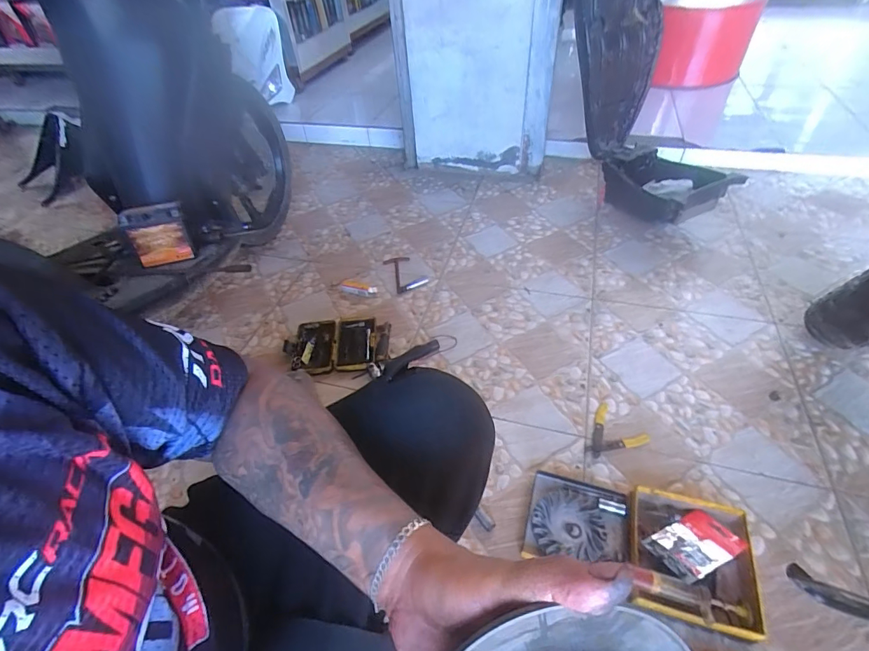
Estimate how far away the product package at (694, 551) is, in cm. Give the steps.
Edges: (642, 540), (748, 548)
Physical size ≈ 16.3 cm
Apparent size = √((748 − 642)² + (548 − 540)²) = 106 px
Focal length ≈ 430 px
Distance from the camera = focal length × physical size ÷ apparent size = 430 × 16.3 ÷ 106 = 66.1 cm
